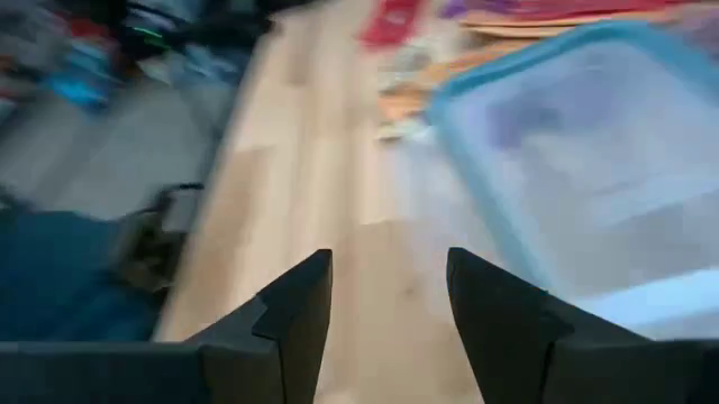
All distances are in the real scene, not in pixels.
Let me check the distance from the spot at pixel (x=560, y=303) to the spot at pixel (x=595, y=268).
13.9 cm
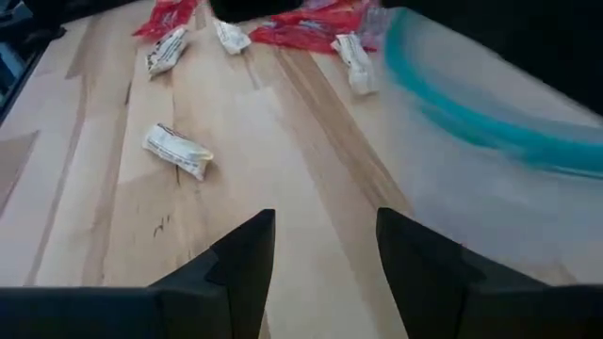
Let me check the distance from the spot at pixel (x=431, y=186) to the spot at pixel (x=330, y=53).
16.6 cm
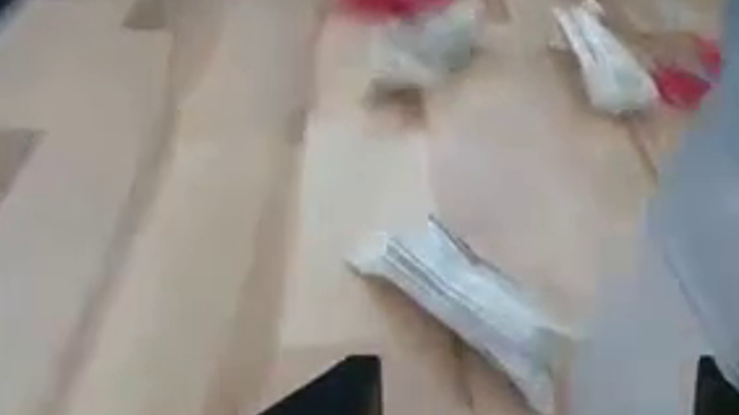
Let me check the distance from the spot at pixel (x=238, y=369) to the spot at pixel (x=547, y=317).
8.7 cm
